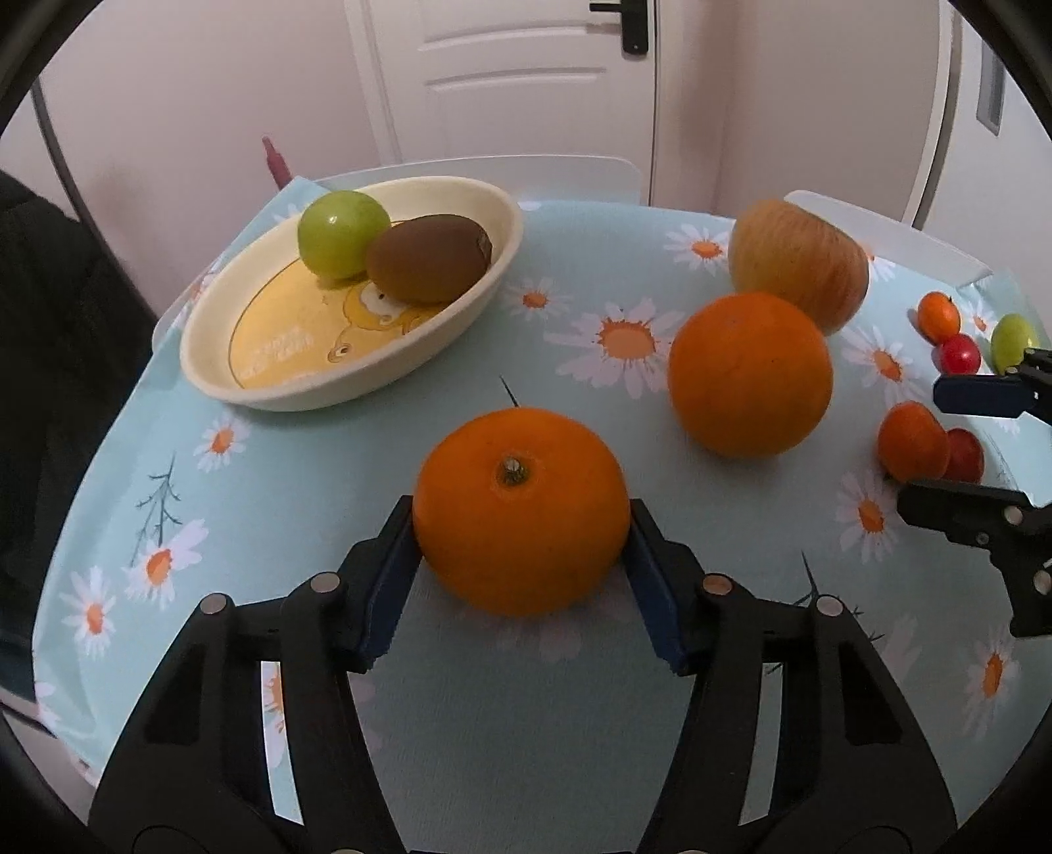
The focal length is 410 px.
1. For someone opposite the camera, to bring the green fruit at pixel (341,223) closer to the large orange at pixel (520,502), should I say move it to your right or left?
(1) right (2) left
2
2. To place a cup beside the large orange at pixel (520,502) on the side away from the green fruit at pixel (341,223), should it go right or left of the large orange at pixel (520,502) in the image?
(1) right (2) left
1
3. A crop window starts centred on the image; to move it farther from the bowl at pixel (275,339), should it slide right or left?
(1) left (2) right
2
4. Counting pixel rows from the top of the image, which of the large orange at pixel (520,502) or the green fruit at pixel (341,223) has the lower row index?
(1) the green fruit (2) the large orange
1
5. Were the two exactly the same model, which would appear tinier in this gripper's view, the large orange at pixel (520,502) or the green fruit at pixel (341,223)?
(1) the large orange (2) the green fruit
2
